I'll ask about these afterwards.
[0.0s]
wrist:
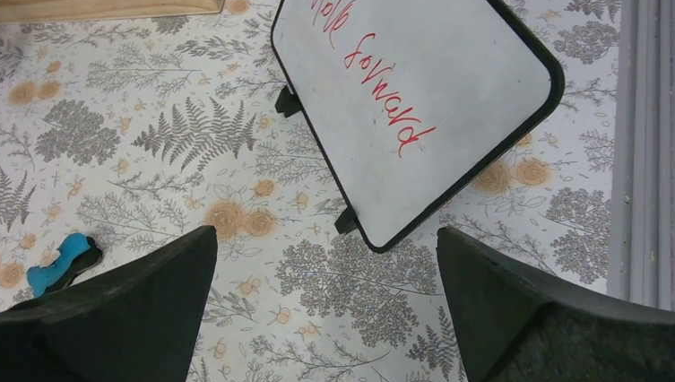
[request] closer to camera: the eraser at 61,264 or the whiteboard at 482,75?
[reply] whiteboard
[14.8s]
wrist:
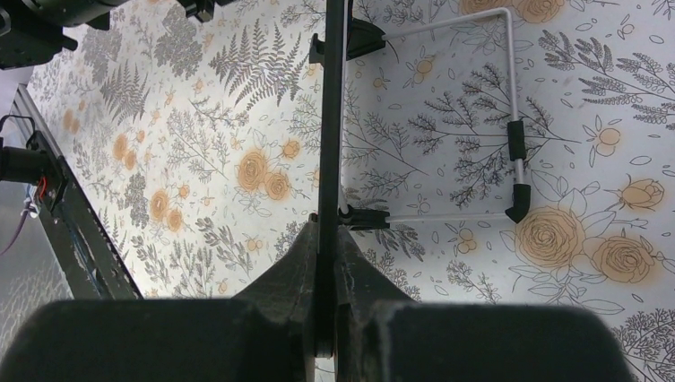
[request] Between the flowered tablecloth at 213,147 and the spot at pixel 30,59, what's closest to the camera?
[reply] spot at pixel 30,59
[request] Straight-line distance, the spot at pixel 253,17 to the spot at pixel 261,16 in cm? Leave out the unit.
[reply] 1.3
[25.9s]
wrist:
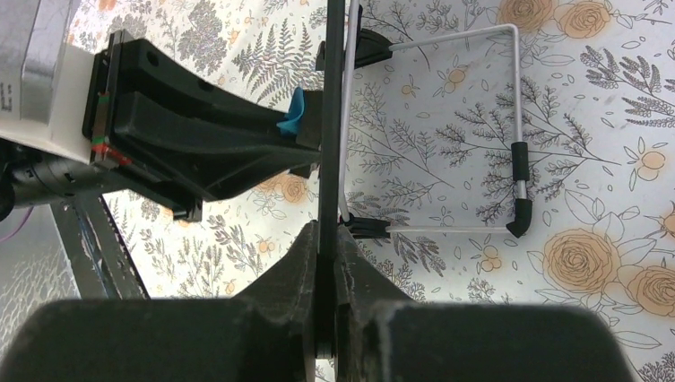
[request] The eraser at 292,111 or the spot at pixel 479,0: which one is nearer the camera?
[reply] eraser at 292,111
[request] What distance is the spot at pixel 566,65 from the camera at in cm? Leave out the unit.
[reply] 26.0
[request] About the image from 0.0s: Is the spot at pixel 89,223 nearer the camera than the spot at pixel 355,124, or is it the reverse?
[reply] spot at pixel 355,124
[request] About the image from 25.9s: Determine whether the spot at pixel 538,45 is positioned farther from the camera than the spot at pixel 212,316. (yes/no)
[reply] yes
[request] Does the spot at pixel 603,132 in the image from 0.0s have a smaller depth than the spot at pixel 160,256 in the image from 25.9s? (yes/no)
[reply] yes
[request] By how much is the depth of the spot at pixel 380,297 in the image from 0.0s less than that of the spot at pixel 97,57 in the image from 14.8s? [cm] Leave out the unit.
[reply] 28.0
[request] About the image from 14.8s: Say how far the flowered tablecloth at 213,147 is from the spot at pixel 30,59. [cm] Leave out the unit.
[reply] 18.6
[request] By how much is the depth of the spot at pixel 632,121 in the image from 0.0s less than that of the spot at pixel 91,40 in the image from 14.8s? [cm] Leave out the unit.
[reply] 25.9
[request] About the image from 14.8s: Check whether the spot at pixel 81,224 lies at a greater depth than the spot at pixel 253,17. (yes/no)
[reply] yes
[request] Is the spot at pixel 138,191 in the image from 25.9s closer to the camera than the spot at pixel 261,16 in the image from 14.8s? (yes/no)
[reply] yes
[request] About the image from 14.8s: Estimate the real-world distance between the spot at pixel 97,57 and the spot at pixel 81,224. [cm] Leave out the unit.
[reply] 28.2
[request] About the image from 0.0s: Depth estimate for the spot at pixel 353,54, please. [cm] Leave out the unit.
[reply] 33.6
